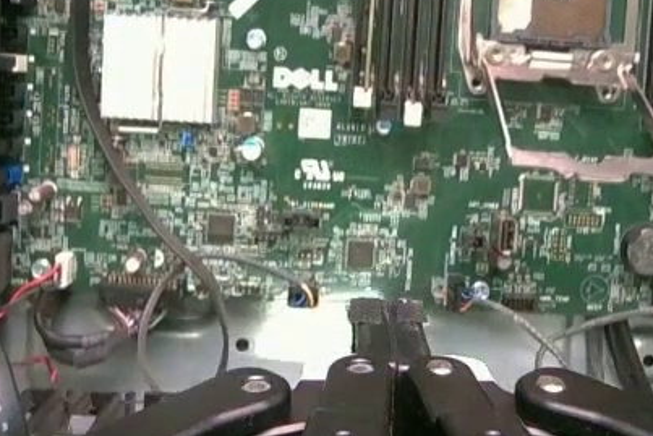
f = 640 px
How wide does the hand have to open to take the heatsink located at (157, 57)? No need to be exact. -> My estimate is 0.05 m.
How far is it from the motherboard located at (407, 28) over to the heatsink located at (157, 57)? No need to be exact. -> ~0.10 m
